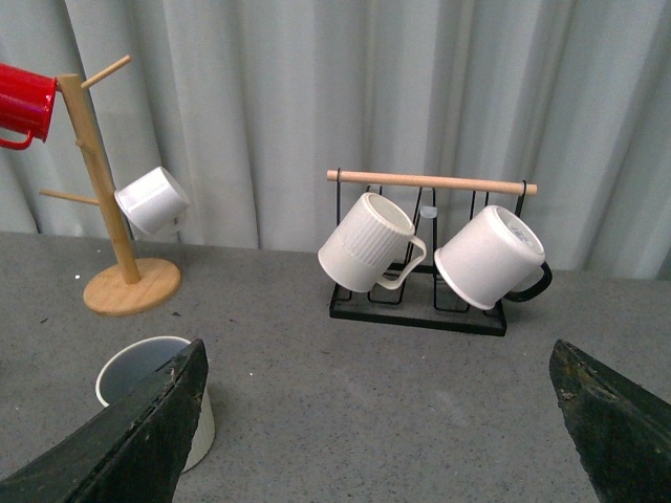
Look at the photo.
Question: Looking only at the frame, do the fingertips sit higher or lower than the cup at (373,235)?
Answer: lower

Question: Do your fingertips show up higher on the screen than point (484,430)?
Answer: yes

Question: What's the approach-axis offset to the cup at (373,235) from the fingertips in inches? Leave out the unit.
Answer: 13.4

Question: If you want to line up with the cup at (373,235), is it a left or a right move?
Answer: right

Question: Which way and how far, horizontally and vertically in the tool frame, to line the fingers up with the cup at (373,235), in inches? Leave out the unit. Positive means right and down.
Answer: 1.3, 5.6

